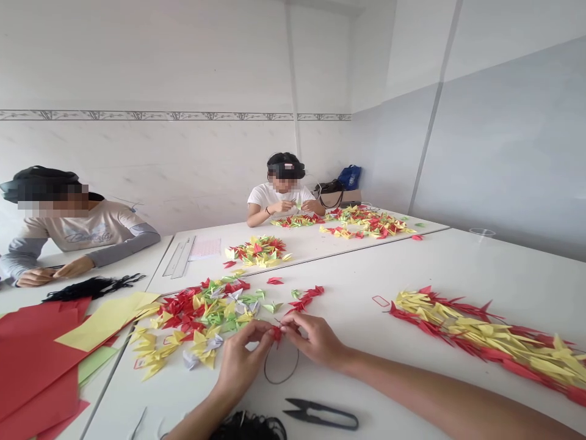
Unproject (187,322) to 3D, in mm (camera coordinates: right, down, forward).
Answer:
(-241, 309, 432)

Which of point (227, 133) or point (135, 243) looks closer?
point (135, 243)

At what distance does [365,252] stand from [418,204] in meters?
1.32

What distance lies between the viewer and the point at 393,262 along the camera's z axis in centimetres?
66.5

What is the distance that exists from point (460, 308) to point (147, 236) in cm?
117.2

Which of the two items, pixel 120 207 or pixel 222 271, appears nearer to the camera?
pixel 222 271

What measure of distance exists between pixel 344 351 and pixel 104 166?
2369mm

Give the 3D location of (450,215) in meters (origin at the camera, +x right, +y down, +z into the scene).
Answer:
(1.219, -0.047, 1.526)

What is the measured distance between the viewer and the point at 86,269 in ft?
2.32

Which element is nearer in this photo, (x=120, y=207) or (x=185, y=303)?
(x=185, y=303)

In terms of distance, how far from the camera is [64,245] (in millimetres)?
951

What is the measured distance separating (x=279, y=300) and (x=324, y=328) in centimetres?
19.2

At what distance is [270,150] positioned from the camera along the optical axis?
1.98 m

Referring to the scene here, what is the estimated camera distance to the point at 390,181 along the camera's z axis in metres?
1.88

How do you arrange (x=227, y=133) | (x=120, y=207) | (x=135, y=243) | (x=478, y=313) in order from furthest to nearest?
(x=227, y=133)
(x=120, y=207)
(x=135, y=243)
(x=478, y=313)

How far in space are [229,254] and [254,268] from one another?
0.15 m

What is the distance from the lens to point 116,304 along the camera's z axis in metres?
0.52

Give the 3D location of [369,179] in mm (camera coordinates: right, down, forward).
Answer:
(843, -592, 2147)

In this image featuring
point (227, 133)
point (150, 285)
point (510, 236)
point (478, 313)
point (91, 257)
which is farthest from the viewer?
point (227, 133)

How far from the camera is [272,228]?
3.396ft

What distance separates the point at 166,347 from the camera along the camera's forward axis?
0.37 metres

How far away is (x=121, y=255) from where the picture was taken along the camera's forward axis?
80.2 centimetres

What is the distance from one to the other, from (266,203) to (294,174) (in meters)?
0.29
